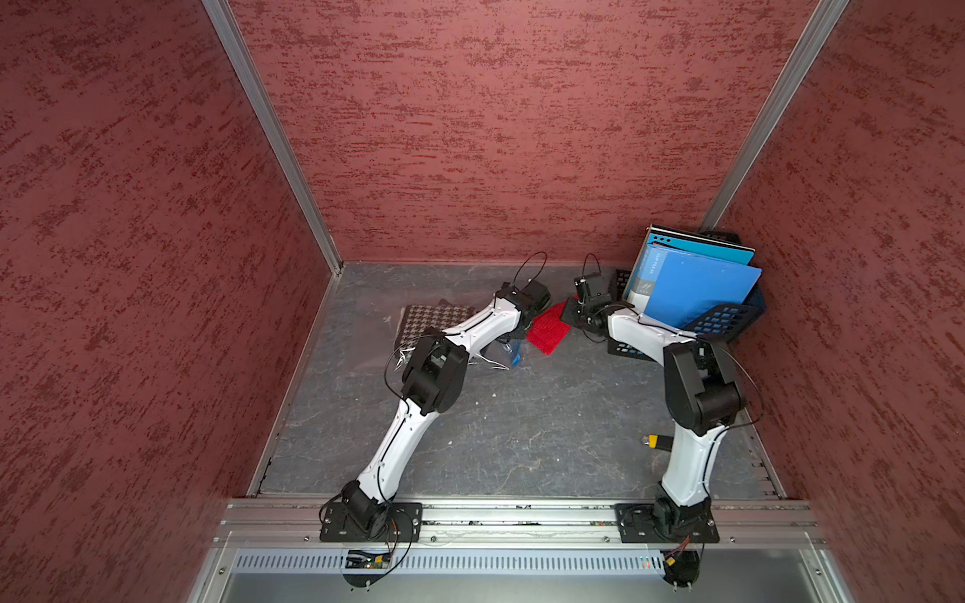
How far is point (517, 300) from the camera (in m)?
0.761
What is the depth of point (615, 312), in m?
0.715
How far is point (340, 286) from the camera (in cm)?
117.6
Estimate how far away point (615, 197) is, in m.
1.055
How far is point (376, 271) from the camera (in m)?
1.216
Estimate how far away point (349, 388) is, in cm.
94.8
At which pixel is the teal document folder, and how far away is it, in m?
(657, 237), 0.876 m
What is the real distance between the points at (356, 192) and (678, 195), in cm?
93.4
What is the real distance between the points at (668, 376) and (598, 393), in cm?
41.4
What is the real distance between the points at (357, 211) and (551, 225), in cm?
59.5
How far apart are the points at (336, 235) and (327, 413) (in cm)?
57.2
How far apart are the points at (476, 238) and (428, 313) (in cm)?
29.9
